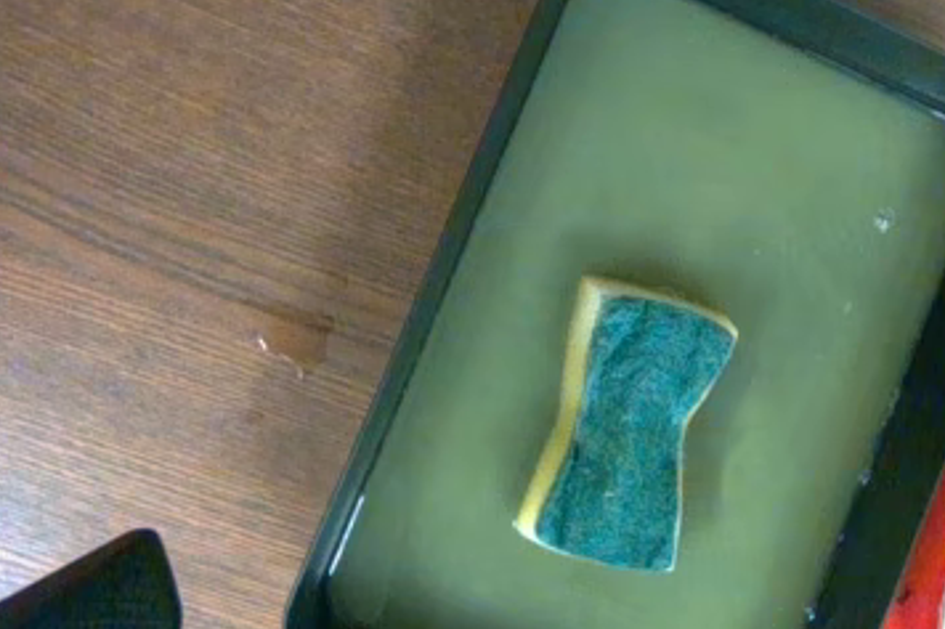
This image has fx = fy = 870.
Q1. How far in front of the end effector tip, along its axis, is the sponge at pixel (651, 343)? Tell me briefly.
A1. About 0.179 meters along the axis.

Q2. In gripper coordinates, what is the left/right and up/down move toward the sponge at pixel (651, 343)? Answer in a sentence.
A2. Go 0.016 meters to the right and 0.078 meters down.

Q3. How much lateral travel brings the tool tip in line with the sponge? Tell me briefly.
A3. From here, 0.016 meters to the right.

